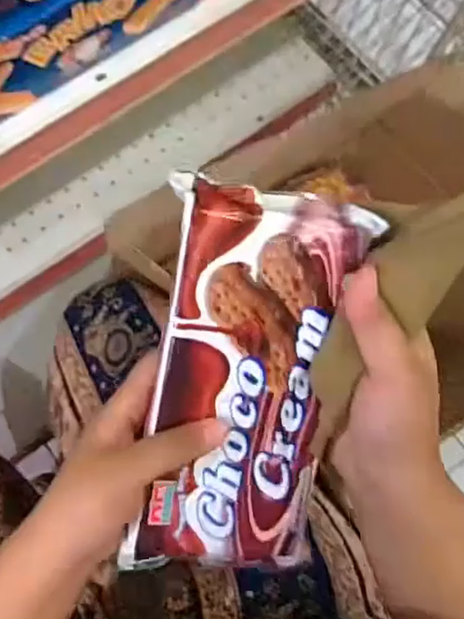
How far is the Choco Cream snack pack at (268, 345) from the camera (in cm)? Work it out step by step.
Edge pixels: (285, 192), (235, 567)
True span ≈ 20.4 cm
Apparent span = √((285 - 235)² + (567 - 192)²) = 378 px
Focal length ≈ 600 px
Distance from the camera = focal length · true span / apparent span = 600 · 20.4 / 378 = 32.4 cm
